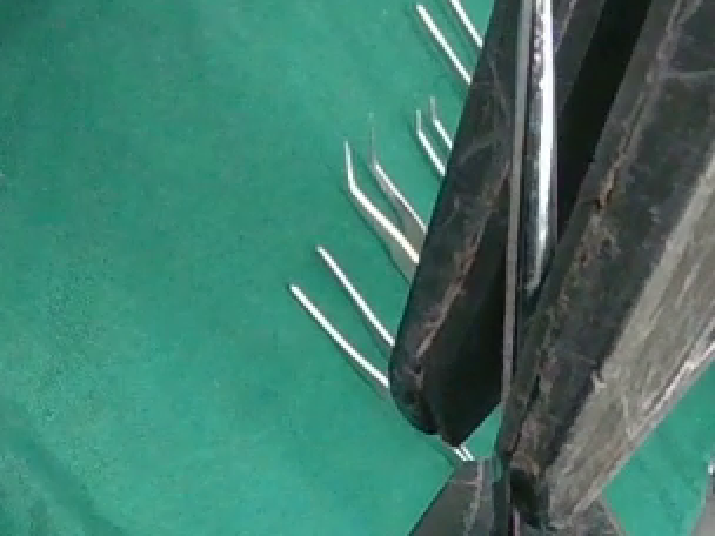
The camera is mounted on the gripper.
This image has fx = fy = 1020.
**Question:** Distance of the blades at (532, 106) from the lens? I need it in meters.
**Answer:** About 0.084 m.

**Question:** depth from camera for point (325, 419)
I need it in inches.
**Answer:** Approximately 10.7 in.

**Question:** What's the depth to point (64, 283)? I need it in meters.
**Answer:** About 0.231 m from the camera.

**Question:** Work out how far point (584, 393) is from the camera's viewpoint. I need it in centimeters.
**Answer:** About 8.1 cm.

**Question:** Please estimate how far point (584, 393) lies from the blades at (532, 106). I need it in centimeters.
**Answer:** It's about 2.4 cm.

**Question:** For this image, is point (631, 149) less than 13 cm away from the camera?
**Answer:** Yes.

